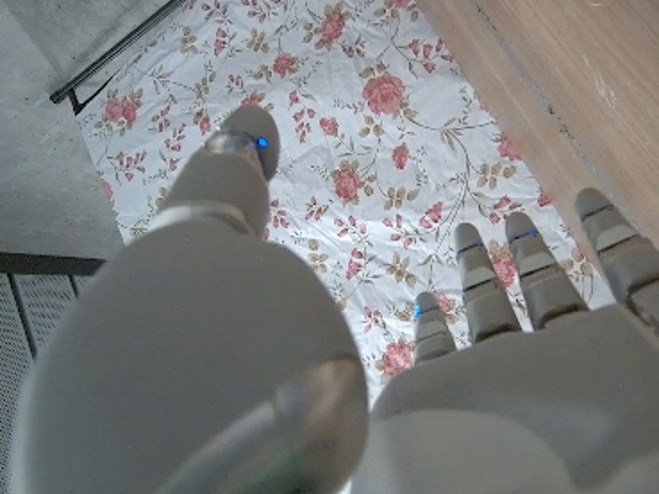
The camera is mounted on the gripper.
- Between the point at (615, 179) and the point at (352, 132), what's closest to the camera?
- The point at (615, 179)
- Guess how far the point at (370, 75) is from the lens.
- 31.0 inches
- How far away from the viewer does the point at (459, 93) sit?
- 27.6 inches
